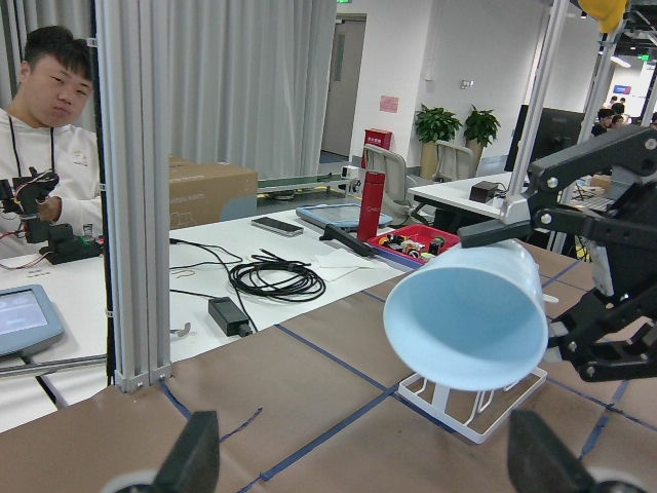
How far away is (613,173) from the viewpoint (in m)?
0.321

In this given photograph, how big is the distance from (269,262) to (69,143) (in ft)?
2.616

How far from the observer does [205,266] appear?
3.909 feet

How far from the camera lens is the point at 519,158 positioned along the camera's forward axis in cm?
137.8

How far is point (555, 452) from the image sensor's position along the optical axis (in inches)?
4.67

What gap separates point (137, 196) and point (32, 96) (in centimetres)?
111.3

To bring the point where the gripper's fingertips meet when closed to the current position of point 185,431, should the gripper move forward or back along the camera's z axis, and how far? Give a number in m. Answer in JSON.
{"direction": "back", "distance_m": 0.031}

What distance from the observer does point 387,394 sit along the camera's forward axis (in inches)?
26.61

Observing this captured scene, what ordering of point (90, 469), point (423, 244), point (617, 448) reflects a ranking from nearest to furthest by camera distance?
1. point (90, 469)
2. point (617, 448)
3. point (423, 244)

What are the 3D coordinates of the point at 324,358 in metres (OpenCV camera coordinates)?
(-0.009, 0.172, 0.740)

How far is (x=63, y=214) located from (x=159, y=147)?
1026mm

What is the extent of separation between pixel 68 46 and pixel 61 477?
1261mm

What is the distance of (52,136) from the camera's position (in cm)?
145.9

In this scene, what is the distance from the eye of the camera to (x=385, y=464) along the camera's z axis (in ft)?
1.813

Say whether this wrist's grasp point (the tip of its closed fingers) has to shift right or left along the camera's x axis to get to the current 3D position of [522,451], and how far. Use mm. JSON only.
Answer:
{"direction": "right", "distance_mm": 42}

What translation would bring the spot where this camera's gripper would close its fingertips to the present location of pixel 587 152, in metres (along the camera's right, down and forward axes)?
(0.158, -0.121, 0.156)

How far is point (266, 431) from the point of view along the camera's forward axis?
1.900 feet

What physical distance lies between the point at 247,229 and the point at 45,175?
577 mm

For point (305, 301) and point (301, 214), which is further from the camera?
point (301, 214)

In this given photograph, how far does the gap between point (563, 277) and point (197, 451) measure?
125.5cm

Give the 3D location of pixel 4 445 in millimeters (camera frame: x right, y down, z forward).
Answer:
(-352, 212, 510)

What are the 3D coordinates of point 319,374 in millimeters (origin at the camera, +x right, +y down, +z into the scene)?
(-17, 185, 701)

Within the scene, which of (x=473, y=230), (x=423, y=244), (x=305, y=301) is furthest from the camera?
(x=423, y=244)

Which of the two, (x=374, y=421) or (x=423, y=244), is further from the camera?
(x=423, y=244)

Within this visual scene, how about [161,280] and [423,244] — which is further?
[423,244]

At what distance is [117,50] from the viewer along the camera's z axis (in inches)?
18.25

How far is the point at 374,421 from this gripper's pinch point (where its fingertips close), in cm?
49.3
